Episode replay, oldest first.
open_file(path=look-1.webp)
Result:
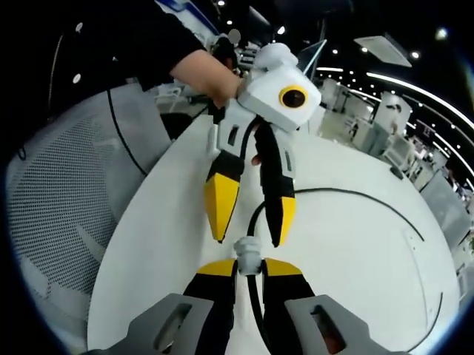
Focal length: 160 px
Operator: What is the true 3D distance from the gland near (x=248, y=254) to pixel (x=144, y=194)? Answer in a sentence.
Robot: As the crow flies, the gland near (x=248, y=254) to pixel (x=144, y=194) is 7.4 inches.
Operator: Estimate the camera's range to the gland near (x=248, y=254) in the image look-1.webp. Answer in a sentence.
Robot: The gland near (x=248, y=254) in the image look-1.webp has a depth from the camera of 4.3 inches.
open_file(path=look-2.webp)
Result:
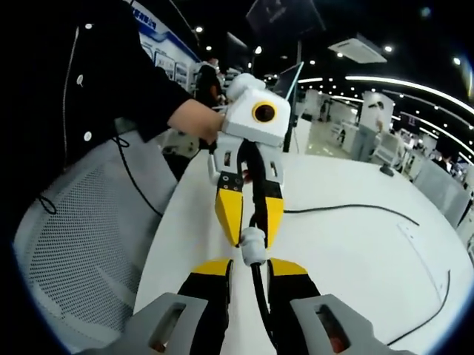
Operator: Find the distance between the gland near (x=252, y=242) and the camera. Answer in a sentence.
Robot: The z-distance from the camera to the gland near (x=252, y=242) is 4.7 inches.
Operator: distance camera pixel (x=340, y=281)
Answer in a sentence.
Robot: Seen from the camera, pixel (x=340, y=281) lies at a depth of 6.6 inches.
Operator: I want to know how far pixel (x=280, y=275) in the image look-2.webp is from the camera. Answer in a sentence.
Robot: Along the camera's viewing axis, pixel (x=280, y=275) in the image look-2.webp is 3.1 inches out.
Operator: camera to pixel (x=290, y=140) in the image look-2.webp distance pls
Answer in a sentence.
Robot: The photo places pixel (x=290, y=140) in the image look-2.webp at a depth of 29.5 inches.
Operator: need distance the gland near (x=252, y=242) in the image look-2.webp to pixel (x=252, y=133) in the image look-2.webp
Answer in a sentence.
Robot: The distance from the gland near (x=252, y=242) in the image look-2.webp to pixel (x=252, y=133) in the image look-2.webp is 4.9 inches.
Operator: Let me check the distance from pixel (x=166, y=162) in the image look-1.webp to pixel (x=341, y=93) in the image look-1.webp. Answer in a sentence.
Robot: Measured point to point, pixel (x=166, y=162) in the image look-1.webp and pixel (x=341, y=93) in the image look-1.webp are 244.8 inches apart.
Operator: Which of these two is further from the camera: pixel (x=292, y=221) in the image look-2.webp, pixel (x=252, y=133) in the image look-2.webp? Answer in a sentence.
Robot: Between pixel (x=252, y=133) in the image look-2.webp and pixel (x=292, y=221) in the image look-2.webp, the one that lies farther from the camera is pixel (x=292, y=221) in the image look-2.webp.
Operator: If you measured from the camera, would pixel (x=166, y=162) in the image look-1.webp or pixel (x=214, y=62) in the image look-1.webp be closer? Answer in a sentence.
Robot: Looking at pixel (x=166, y=162) in the image look-1.webp and pixel (x=214, y=62) in the image look-1.webp, the camera sits closer to pixel (x=214, y=62) in the image look-1.webp.
